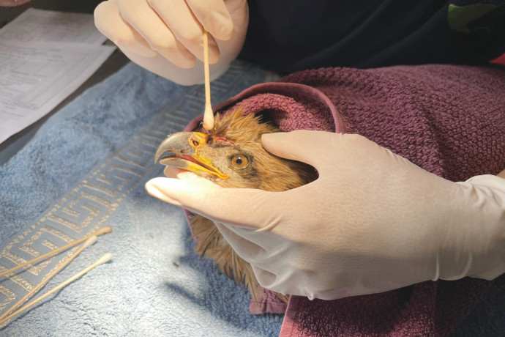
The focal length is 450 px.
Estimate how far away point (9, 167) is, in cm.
40.4
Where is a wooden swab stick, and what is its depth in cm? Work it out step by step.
Pixel: (207, 86)
Endpoints: (205, 31), (208, 129)
Size in the image = √((208 - 205)² + (129 - 31)²) = 98 px
Actual size ≈ 7.5 cm
Depth = focal length · actual size / size in the image = 450 · 7.5 / 98 = 34.4 cm
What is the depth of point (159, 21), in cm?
35.9
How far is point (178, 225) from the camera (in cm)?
42.2
